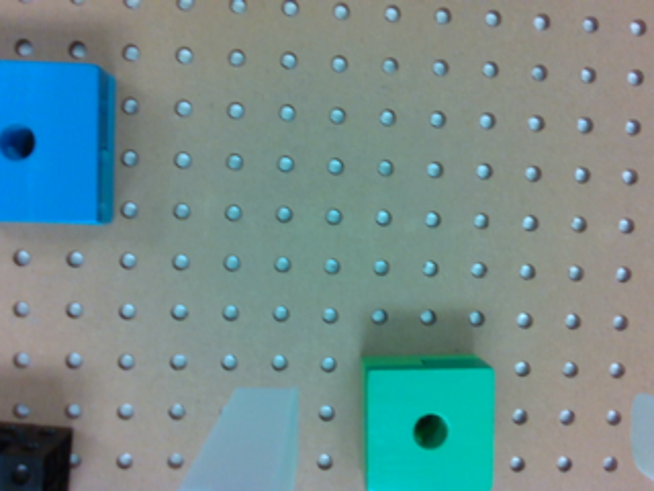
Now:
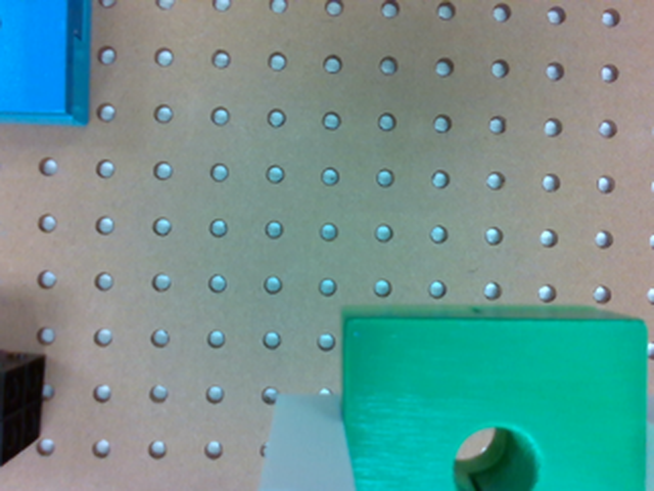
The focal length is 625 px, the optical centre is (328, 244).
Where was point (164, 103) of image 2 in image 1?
[182, 201]
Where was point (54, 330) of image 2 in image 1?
[80, 405]
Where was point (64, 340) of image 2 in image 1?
[90, 414]
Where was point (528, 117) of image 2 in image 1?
[508, 214]
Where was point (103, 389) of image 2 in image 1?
[125, 457]
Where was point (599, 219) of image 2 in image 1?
[569, 305]
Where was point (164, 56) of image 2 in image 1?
[182, 158]
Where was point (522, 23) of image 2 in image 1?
[504, 130]
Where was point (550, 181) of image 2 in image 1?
[527, 270]
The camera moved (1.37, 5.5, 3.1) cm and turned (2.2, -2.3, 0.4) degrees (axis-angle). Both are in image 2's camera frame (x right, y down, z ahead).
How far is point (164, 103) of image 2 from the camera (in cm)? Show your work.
In image 1: (182, 201)
Lens distortion: small
Corrected for the turn = (182, 201) rotated by (-2.2, 2.3, -0.4) degrees = (208, 226)
Disparity in y = 226 − 103 = 123 px
Pixels from centre = 226 − 244 = -18 px
Depth = (focal length × move down − pixels from centre × move ahead) ÷ disparity = (625 × 5.5 − (-18) × 3.1) ÷ 123 = (3437.5 − (-55.8)) ÷ 123 = 3493.3 ÷ 123 = 28.4 cm
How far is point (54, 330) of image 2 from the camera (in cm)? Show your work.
In image 1: (80, 405)
Lens distortion: small
Corrected for the turn = (80, 405) rotated by (-2.2, 2.3, -0.4) degrees = (107, 430)
Disparity in y = 430 − 330 = 100 px
Pixels from centre = 430 − 244 = 186 px
Depth = (focal length × move down − pixels from centre × move ahead) ÷ disparity = (625 × 5.5 − 186 × 3.1) ÷ 100 = (3437.5 − 576.6) ÷ 100 = 2860.9 ÷ 100 = 28.6 cm
